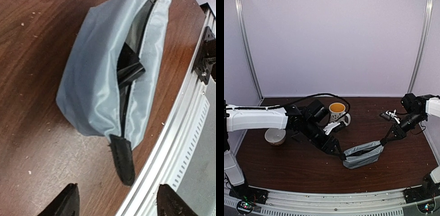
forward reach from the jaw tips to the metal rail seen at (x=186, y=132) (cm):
21.7
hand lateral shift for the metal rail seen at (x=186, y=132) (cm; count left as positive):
-14.5
